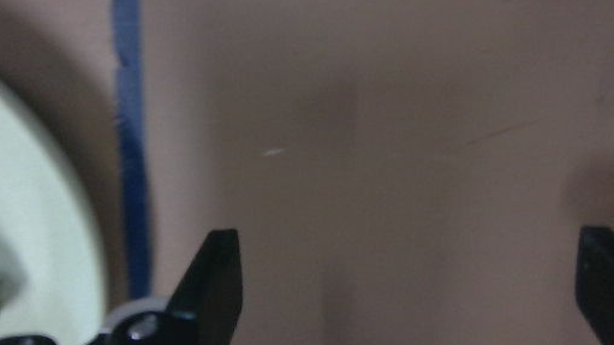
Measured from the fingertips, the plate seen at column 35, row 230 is 133mm away.
